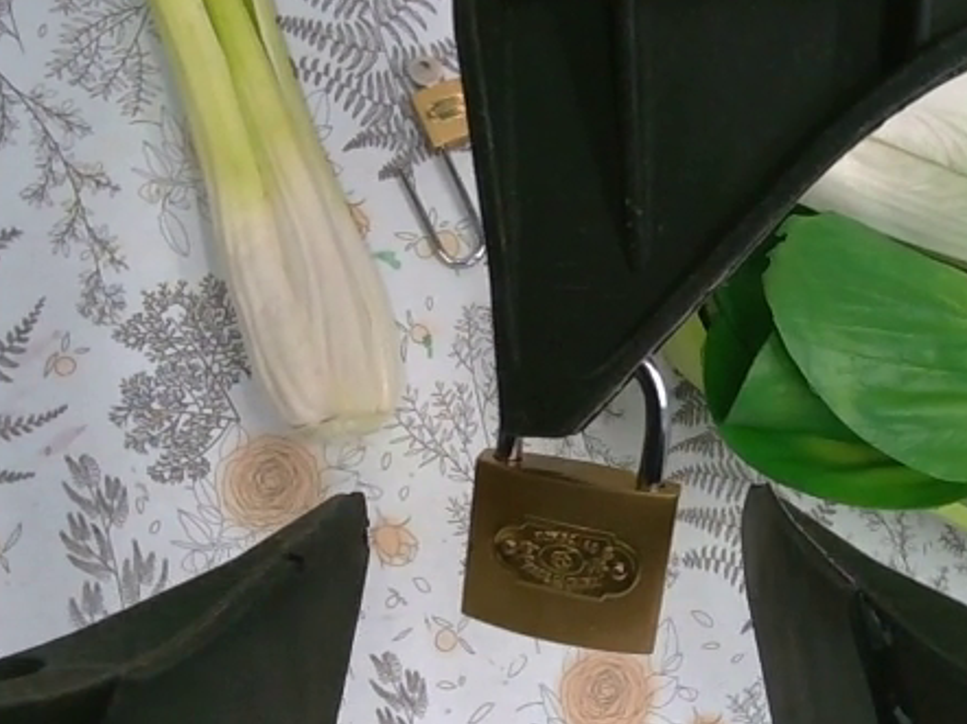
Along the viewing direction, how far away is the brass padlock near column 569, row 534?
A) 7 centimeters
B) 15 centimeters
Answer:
B)
